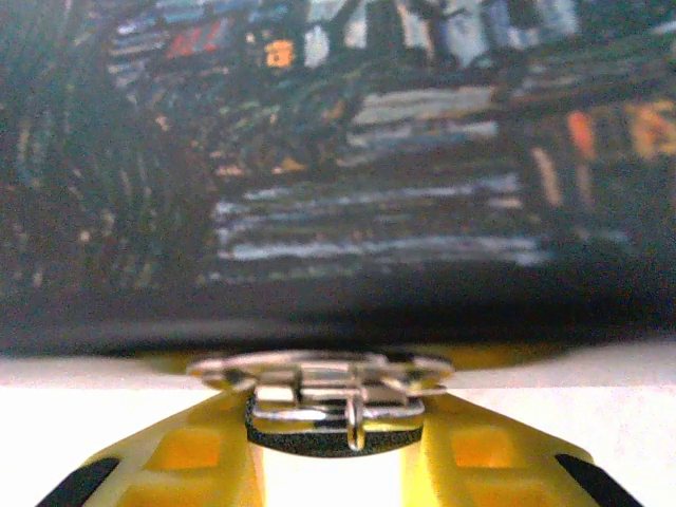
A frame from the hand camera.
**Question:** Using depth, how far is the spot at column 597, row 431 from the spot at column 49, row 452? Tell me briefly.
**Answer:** I get 9.5 in.

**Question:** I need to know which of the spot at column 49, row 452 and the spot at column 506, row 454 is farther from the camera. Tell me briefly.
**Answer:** That's the spot at column 49, row 452.

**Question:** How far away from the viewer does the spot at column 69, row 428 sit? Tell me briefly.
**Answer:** Depth: 7.8 in.

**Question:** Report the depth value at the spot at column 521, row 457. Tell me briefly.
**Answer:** About 2.5 in from the camera.

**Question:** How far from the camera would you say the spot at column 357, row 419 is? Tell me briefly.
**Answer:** About 2.8 in.

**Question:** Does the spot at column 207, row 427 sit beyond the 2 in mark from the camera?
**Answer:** yes

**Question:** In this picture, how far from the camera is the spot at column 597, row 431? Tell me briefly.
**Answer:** The camera is 6.0 in from the spot at column 597, row 431.

